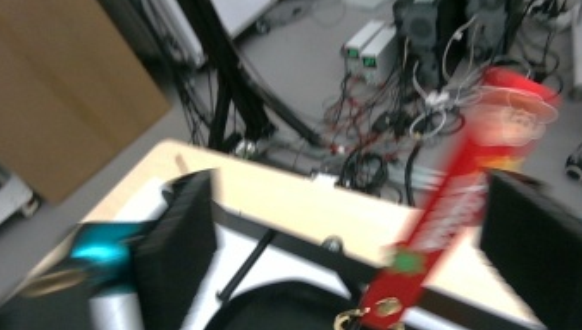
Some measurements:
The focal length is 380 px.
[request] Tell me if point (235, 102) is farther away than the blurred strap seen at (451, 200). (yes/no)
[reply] yes
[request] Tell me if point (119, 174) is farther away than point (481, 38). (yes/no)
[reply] yes
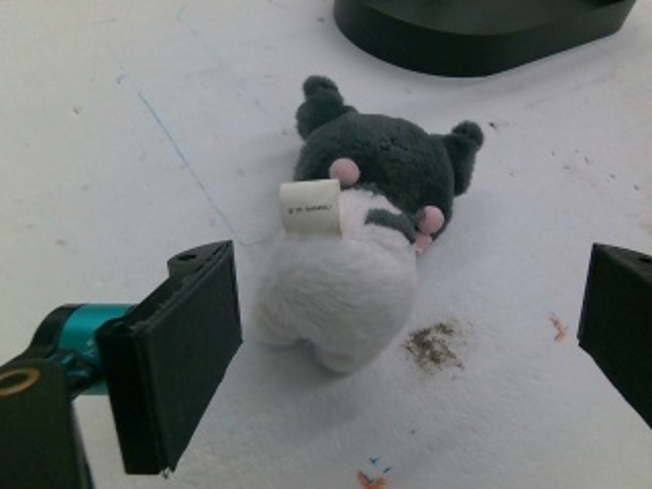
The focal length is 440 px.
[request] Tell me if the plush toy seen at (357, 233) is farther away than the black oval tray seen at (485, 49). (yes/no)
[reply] no
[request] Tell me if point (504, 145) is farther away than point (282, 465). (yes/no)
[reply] yes
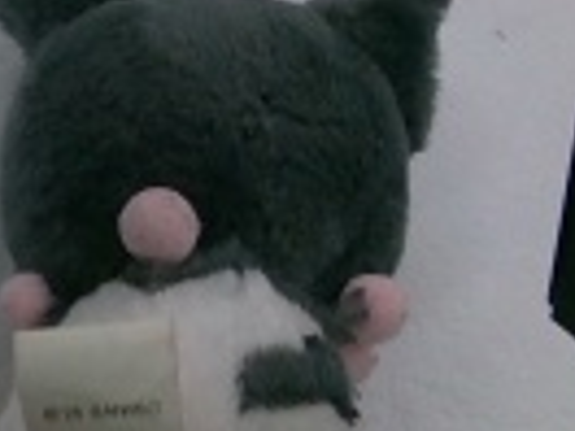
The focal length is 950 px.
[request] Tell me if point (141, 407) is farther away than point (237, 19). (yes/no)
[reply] no
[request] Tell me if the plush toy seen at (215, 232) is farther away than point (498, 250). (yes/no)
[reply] no
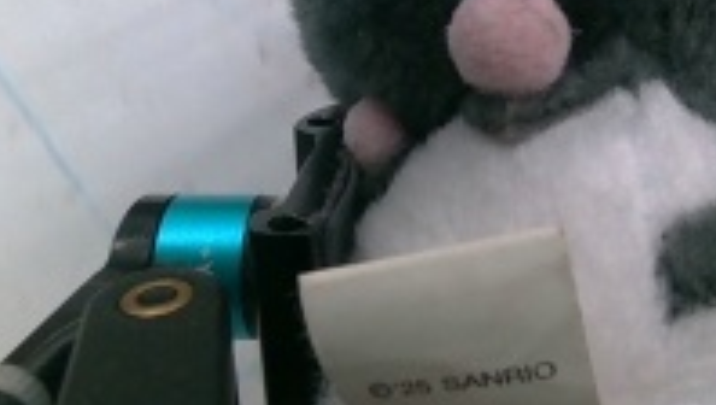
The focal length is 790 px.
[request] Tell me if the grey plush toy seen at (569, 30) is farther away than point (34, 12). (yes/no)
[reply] no
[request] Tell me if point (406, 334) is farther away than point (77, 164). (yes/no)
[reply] no
